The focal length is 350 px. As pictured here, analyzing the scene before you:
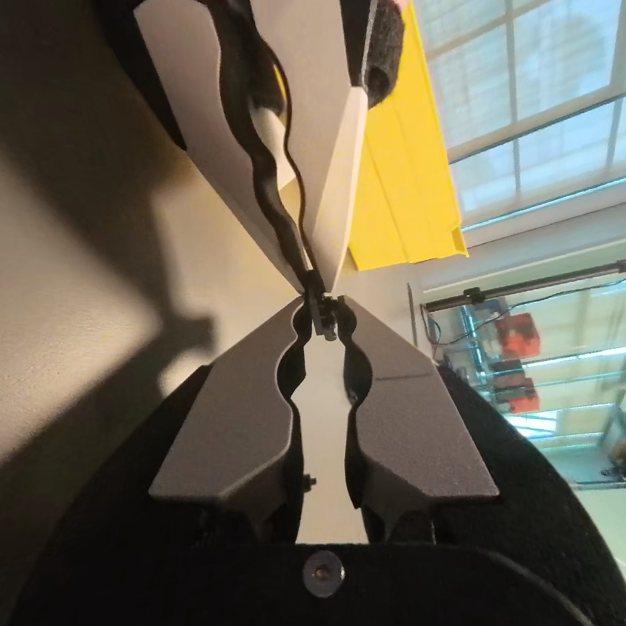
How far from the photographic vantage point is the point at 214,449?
0.072 metres

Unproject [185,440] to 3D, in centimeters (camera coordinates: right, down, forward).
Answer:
(-2.7, 2.8, 7.5)

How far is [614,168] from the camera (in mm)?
2860

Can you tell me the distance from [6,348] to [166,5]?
10.7 cm

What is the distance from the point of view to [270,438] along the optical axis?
0.243 ft

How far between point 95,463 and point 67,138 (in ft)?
0.303

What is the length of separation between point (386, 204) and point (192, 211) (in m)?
0.196

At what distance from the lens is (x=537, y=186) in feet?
9.986

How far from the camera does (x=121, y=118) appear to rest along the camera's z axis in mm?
128

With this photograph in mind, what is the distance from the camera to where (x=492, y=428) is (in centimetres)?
7.4

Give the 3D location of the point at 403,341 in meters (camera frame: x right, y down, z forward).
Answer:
(0.027, 0.009, 0.104)

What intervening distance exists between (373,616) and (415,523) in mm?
17

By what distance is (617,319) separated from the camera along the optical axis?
166.70 inches

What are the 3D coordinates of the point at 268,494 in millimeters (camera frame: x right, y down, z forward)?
(-9, 37, 69)

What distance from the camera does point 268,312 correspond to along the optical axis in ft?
0.604

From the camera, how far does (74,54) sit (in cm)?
11.8
